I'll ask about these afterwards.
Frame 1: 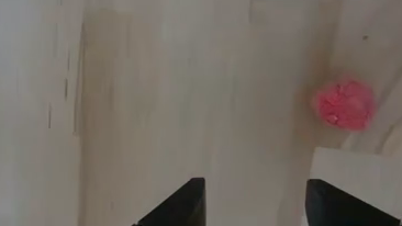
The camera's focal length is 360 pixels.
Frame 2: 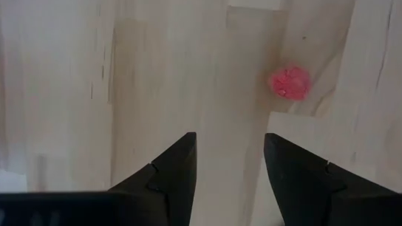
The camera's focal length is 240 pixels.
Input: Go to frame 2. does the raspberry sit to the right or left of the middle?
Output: right
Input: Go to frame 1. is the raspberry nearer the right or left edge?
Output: right
